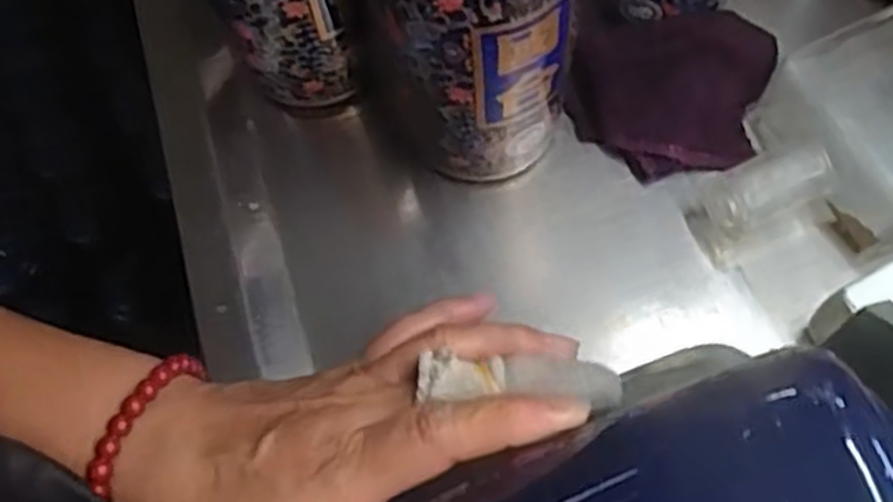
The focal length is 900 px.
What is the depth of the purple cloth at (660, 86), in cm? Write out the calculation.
Endpoints: (568, 81), (770, 81)
Real size ≈ 9.5 cm
Apparent size = 770 - 568 = 202 px
Distance = focal length × real size / apparent size = 900 × 9.5 / 202 = 42.3 cm
